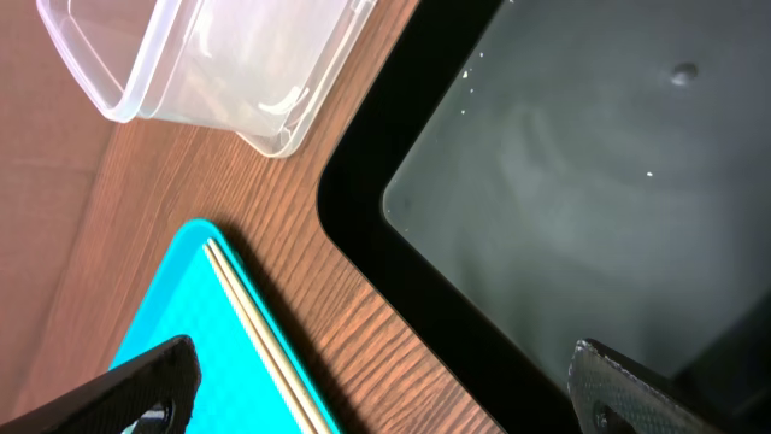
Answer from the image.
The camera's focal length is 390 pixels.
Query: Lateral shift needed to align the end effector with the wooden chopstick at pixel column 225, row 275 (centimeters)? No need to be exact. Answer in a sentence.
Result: In the left-right direction, the wooden chopstick at pixel column 225, row 275 is displaced from the claw by 12 centimeters to the left.
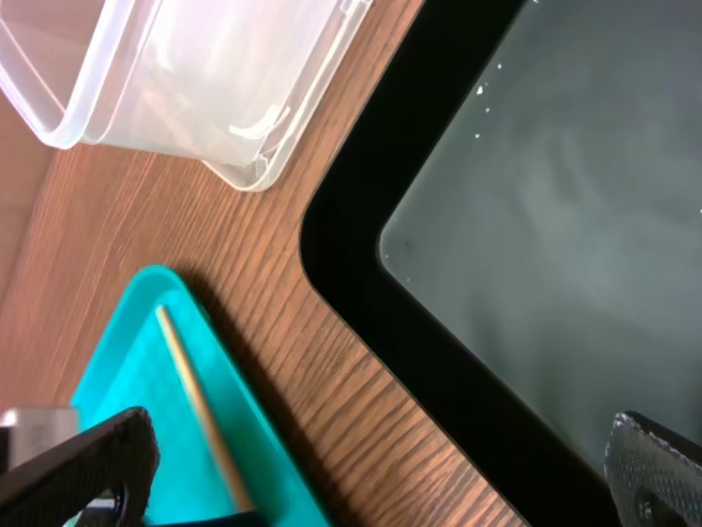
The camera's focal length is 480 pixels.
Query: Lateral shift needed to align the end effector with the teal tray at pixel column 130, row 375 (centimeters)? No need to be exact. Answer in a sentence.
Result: In the left-right direction, the teal tray at pixel column 130, row 375 is displaced from the claw by 18 centimeters to the left.
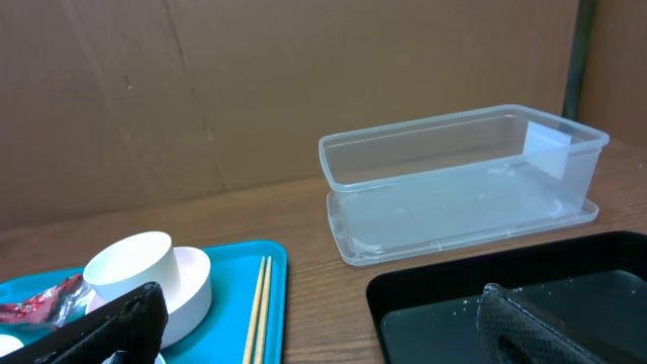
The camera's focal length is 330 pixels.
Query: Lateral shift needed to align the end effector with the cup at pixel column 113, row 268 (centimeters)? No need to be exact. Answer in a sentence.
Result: In the left-right direction, the cup at pixel column 113, row 268 is displaced from the claw by 20 centimeters to the left.
